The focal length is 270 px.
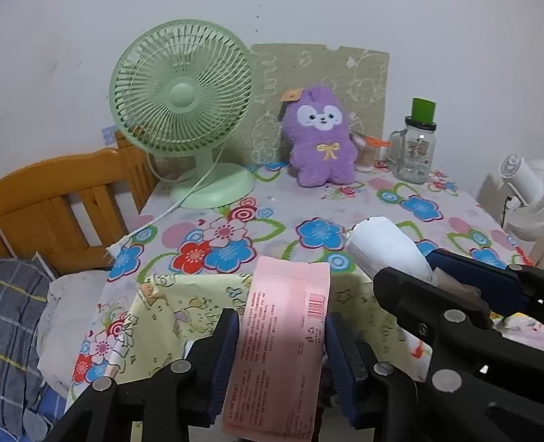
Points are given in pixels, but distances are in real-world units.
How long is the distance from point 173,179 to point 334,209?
375 mm

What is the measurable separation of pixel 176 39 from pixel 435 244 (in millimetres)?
487

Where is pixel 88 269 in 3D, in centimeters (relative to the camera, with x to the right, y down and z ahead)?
(-57.9, 13.7, 69.4)

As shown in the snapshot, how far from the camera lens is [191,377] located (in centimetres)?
7.0

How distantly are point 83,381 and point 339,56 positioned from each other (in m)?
0.72

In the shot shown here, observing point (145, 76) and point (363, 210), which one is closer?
point (145, 76)

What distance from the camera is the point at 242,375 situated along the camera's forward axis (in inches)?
3.98

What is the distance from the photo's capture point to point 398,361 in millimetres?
147

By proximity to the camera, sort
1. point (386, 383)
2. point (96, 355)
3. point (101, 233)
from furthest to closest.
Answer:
1. point (101, 233)
2. point (96, 355)
3. point (386, 383)

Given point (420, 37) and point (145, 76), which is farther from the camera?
point (420, 37)

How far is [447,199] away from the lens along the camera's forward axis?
482 millimetres

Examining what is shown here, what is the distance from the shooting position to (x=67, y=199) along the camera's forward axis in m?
0.60

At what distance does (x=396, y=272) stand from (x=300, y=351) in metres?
0.05

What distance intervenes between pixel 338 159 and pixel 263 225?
8.10 inches

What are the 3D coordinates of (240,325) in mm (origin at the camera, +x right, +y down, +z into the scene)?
(-15, 50, 121)

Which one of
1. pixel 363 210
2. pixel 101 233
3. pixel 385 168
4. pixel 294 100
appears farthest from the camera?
pixel 101 233

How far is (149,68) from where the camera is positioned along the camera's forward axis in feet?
0.98

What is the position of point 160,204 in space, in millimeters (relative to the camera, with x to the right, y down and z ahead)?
(-220, -36, 500)

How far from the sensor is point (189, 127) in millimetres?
360

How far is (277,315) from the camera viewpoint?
118 mm

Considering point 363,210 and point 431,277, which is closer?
point 431,277

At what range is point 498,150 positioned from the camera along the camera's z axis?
2.129 feet

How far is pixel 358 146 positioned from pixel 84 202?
2.308 feet
